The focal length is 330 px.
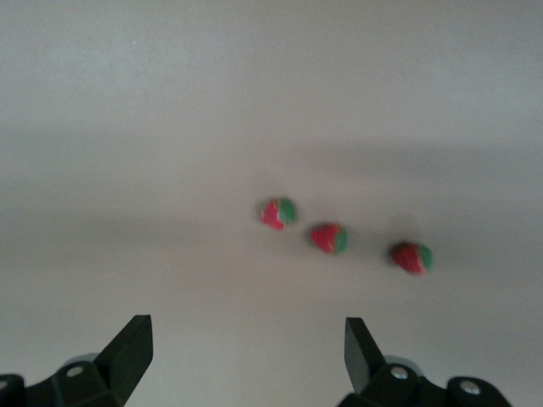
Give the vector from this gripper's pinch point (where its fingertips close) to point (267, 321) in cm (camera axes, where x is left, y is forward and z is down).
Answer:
(-0.4, 22.3, 7.8)

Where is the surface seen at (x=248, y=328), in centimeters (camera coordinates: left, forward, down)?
(3.0, 39.0, 14.7)

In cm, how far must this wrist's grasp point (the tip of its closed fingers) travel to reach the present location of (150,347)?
4.8

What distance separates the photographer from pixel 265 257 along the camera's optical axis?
0.362 m

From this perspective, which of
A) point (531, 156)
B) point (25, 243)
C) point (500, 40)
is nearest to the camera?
point (500, 40)

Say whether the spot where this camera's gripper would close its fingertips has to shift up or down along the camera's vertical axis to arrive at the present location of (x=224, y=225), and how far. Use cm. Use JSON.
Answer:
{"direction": "up", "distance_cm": 3.8}

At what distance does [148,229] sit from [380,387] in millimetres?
307

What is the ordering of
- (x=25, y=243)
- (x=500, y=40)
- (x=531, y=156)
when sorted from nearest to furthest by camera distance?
(x=500, y=40) → (x=531, y=156) → (x=25, y=243)

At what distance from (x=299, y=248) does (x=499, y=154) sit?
22.0 centimetres

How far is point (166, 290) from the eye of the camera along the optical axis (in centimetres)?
37.7

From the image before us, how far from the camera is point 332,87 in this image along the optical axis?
305 millimetres

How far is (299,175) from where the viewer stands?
13.11 inches

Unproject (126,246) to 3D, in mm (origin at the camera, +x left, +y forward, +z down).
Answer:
(162, 361, 46)

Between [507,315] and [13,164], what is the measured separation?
567mm

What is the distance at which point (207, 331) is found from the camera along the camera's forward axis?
0.393 meters

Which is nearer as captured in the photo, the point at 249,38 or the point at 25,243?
the point at 249,38

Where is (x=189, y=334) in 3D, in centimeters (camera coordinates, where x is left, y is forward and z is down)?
(10.1, 39.5, 15.7)

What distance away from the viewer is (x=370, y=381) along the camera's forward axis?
10.4cm

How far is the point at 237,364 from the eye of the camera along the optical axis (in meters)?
0.406

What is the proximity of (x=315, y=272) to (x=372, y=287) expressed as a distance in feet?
0.220

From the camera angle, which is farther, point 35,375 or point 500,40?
point 35,375

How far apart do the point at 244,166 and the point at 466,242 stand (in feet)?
0.821

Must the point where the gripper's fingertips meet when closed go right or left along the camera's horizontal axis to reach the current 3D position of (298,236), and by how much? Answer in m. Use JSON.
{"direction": "right", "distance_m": 0.037}

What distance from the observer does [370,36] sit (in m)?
0.291

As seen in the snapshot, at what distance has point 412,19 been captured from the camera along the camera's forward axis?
0.286 m

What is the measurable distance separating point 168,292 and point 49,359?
192 millimetres

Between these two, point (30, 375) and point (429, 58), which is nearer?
point (429, 58)
